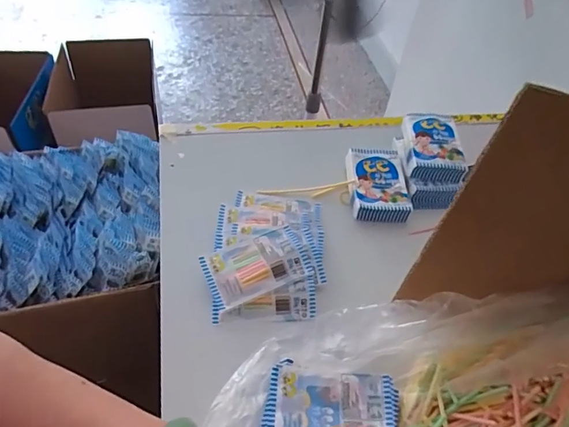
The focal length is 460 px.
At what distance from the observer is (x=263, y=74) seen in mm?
2069

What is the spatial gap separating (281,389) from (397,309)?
0.408ft

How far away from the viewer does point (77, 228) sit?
0.63 m

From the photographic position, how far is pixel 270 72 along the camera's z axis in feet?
6.76

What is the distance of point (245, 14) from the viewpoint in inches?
95.43

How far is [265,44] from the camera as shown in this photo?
233.4 centimetres

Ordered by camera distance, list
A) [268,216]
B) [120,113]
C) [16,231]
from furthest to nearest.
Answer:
[120,113], [16,231], [268,216]

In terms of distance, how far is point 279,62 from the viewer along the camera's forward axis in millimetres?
2072

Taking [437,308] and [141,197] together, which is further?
[141,197]

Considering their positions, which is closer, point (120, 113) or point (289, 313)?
point (289, 313)

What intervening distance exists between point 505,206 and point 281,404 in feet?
0.78

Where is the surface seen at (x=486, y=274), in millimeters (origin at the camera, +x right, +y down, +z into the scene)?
(163, 49, 371)

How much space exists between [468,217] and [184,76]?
1.90 meters

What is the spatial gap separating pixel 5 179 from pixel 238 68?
150.5 cm

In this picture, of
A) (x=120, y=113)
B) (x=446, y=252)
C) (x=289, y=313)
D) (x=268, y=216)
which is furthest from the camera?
(x=120, y=113)

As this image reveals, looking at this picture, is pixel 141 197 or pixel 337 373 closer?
pixel 337 373

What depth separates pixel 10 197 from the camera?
0.65 meters

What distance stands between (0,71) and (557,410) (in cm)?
129.1

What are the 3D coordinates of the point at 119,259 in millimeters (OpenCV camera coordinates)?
(-213, 59, 595)

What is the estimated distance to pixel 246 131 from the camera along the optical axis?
680 mm

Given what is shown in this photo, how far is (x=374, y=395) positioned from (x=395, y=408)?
0.065 ft

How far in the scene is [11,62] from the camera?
111.3cm

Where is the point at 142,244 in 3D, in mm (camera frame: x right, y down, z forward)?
(-185, 40, 602)
